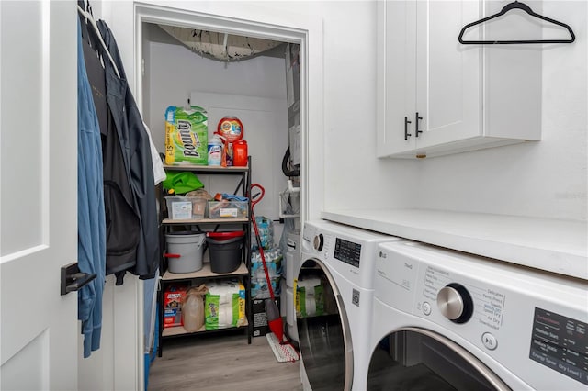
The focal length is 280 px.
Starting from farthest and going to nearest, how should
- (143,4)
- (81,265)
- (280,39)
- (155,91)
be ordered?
1. (155,91)
2. (280,39)
3. (143,4)
4. (81,265)

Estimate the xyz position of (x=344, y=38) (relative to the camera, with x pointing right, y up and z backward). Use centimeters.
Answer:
(28, 89, -160)

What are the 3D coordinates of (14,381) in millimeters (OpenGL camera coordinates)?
(-518, -344, -524)

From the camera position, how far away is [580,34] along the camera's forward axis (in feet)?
3.23

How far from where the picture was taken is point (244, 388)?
1627 millimetres

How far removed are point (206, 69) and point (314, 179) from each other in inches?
67.1

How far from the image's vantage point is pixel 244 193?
93.0 inches

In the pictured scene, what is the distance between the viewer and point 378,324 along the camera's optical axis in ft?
2.62

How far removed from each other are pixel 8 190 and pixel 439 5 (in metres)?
1.55

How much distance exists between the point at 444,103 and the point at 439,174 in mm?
523

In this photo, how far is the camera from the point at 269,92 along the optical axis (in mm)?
2684

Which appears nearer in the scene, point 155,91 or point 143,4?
point 143,4

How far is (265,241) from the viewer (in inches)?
94.2

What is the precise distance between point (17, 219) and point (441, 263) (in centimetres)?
86

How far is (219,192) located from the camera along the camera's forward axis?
2.51 m

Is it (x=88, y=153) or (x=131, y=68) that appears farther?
(x=131, y=68)

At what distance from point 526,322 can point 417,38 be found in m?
1.30

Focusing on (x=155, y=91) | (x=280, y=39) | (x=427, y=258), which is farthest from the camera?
(x=155, y=91)

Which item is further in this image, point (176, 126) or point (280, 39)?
point (176, 126)

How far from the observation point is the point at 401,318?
27.5 inches

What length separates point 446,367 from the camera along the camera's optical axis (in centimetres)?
59

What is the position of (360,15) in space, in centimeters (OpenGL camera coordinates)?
(38, 104, -163)

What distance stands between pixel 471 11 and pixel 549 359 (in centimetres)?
117
